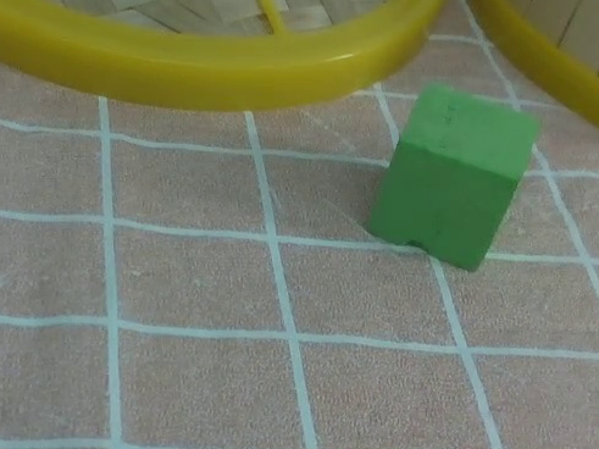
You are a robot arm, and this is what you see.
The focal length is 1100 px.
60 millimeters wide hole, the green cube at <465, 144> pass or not yes
